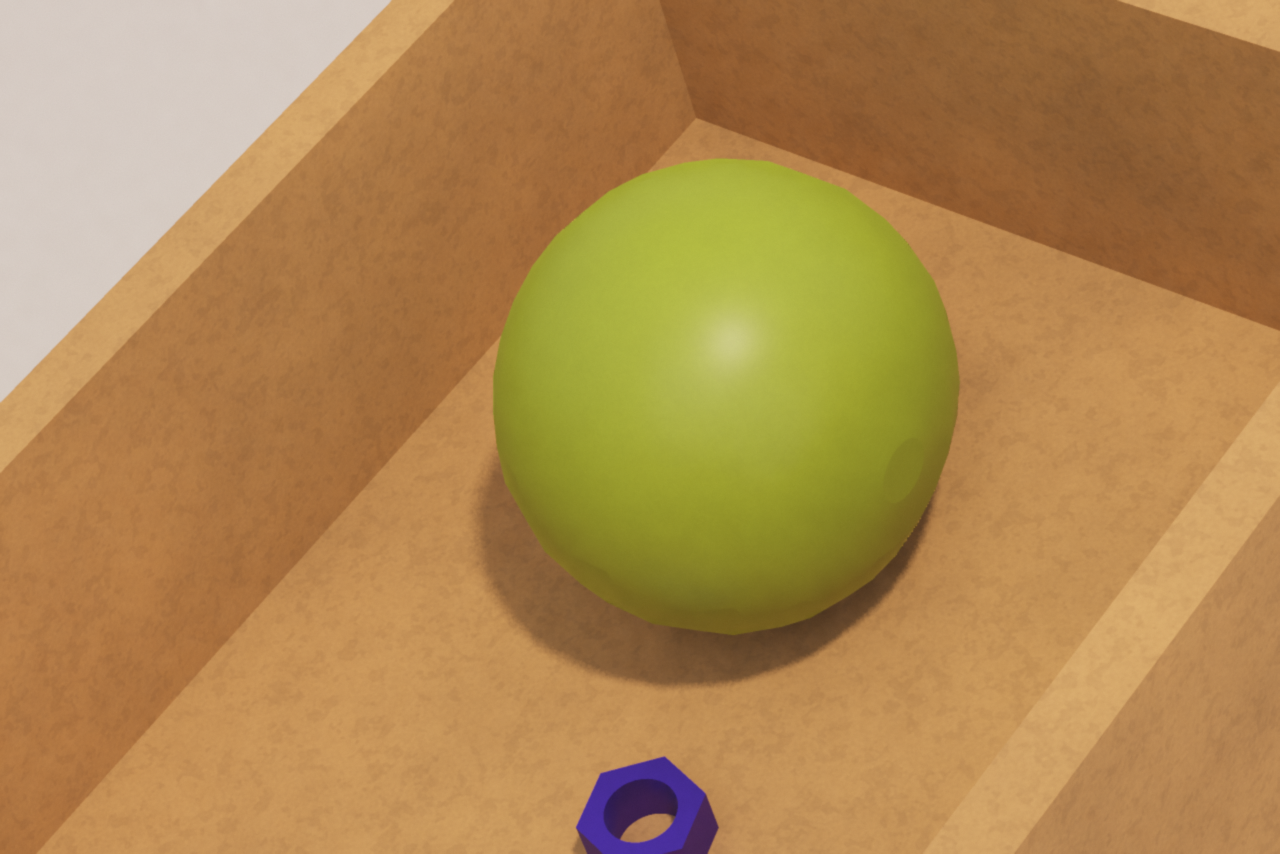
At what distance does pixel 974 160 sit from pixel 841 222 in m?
0.083

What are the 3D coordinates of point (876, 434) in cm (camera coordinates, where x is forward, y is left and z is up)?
(57.5, -3.8, -0.1)

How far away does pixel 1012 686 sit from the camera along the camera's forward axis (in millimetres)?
600

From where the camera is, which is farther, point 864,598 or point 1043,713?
point 864,598

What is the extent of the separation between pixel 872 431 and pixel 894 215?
11.3 centimetres

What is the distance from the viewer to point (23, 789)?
2.025ft

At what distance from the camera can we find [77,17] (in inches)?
30.74

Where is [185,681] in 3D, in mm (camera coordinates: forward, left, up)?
(642, 81, -46)

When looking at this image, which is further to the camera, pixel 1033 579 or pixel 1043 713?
pixel 1033 579

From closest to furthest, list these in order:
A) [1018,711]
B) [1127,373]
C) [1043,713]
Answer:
[1043,713]
[1018,711]
[1127,373]

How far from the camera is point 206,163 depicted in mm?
739

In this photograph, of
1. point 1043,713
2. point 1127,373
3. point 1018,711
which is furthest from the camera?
point 1127,373

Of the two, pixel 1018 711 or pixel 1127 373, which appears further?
pixel 1127 373

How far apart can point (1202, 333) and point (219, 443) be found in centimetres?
17.6

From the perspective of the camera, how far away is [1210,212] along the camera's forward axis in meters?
0.624

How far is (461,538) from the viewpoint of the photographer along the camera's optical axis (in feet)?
2.134

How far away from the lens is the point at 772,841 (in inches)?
23.25

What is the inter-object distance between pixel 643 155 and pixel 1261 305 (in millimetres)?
131

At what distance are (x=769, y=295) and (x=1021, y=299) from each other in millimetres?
102

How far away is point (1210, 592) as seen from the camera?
0.513 meters

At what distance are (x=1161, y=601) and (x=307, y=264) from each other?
18.5 centimetres

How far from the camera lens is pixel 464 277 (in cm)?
66.7

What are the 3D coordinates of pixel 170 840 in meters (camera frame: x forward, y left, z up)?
(0.621, 0.081, -0.072)
